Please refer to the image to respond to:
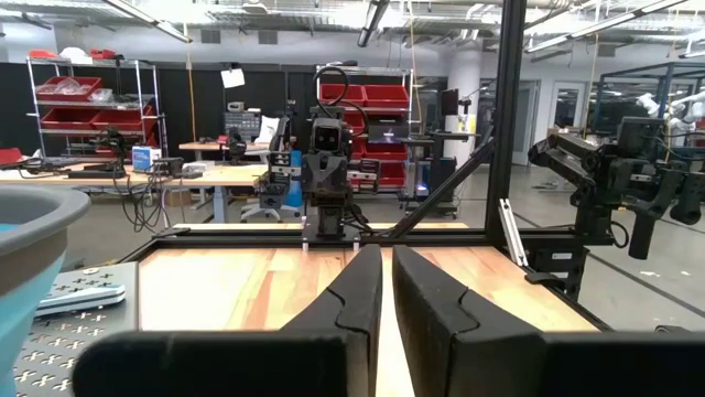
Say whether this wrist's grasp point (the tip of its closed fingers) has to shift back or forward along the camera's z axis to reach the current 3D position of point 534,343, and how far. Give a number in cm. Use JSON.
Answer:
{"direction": "back", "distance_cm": 7.2}

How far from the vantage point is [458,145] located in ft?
13.010

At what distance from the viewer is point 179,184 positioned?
1986 mm

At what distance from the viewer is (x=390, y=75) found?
4.801 m

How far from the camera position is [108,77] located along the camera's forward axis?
179.19 inches

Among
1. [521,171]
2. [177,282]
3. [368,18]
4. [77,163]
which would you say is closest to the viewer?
[177,282]

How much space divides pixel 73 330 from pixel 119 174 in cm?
222.9

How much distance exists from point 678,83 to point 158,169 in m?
6.000

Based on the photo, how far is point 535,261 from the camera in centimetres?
79.8

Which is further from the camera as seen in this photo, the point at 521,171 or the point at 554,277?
the point at 521,171

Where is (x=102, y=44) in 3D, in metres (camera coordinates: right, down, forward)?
(-3.356, -2.090, 4.692)

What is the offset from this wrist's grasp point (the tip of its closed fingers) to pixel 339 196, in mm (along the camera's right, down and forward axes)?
(-43, -30, 652)

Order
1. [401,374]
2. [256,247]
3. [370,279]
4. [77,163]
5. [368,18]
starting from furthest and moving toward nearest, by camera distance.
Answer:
1. [368,18]
2. [77,163]
3. [256,247]
4. [401,374]
5. [370,279]

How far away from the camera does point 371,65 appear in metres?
5.000

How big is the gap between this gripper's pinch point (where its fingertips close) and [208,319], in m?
0.455

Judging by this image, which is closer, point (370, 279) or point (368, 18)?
point (370, 279)

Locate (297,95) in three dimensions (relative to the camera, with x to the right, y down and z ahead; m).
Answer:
(-0.783, -1.452, 4.862)

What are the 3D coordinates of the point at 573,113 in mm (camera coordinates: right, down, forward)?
(3017, -1230, 4899)

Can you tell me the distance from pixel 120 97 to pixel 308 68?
2.438 metres

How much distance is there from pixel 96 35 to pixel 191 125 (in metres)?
1.691

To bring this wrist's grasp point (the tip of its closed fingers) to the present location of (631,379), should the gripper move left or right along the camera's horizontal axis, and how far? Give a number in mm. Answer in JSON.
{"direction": "right", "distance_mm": 17}

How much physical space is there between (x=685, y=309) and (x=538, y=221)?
1.501m

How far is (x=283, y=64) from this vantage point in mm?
4889

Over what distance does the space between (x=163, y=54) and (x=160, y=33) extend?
275mm

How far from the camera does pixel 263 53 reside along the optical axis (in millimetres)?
4898

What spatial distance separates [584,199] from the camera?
0.804 m

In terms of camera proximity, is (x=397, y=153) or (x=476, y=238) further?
(x=397, y=153)
